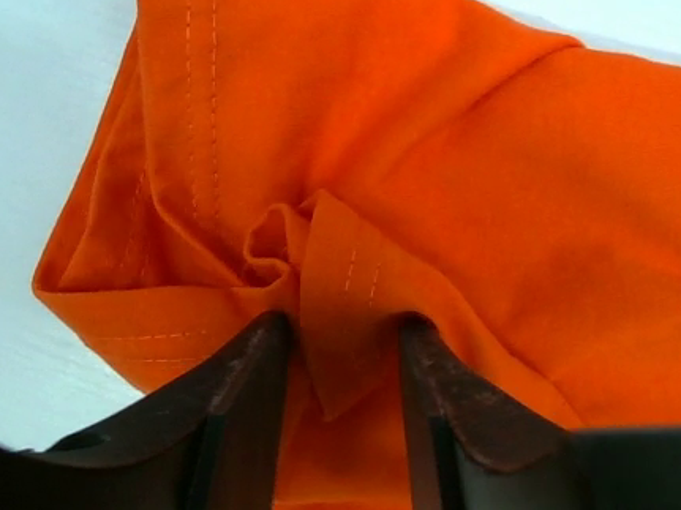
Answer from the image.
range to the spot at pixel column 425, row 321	14 centimeters
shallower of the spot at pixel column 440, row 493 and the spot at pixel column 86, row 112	the spot at pixel column 440, row 493
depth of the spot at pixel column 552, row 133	16 centimeters
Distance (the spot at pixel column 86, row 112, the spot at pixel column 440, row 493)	14 centimeters
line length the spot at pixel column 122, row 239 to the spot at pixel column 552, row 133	12 centimeters
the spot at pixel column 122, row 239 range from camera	17 centimeters
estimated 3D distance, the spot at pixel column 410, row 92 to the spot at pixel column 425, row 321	6 centimeters
